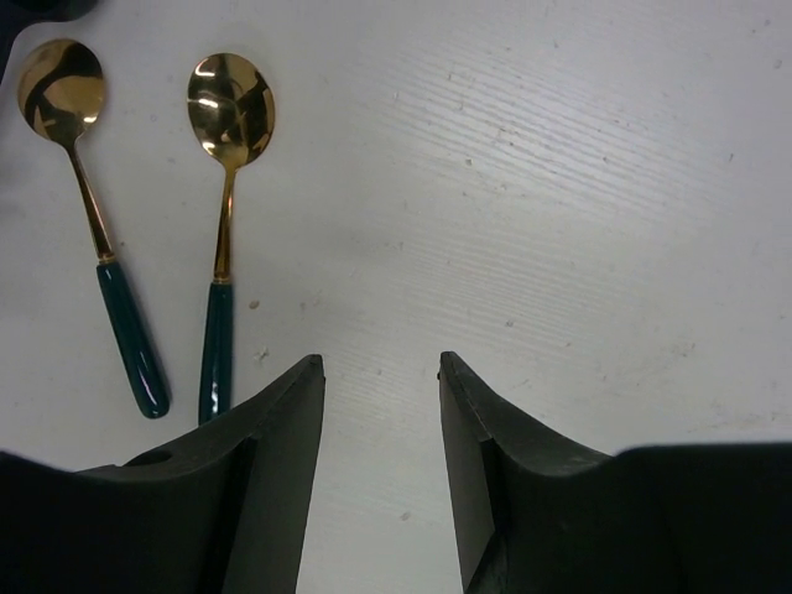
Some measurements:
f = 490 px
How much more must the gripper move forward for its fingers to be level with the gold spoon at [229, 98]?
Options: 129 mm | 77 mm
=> 129 mm
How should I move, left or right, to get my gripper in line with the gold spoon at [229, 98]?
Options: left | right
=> left
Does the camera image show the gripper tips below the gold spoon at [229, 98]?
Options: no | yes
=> yes
